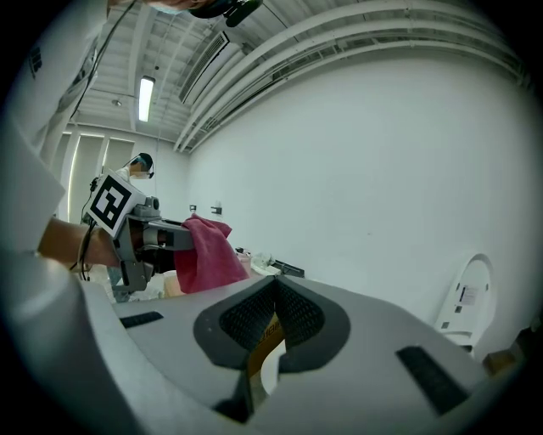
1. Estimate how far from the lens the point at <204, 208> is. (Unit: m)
about 2.138 metres
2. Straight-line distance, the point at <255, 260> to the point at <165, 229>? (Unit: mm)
about 1034 millimetres
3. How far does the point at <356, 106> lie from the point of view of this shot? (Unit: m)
about 0.683 metres
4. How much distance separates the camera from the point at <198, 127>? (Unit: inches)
about 77.6 inches
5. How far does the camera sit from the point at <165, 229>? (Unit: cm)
about 13.2 centimetres
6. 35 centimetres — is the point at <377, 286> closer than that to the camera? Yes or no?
no
